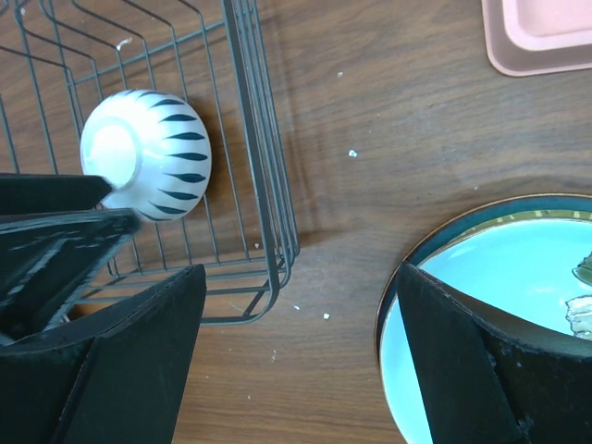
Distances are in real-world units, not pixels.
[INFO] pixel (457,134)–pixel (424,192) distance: 0.05 m
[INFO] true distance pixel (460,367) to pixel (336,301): 0.22 m
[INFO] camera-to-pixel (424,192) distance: 0.27 m
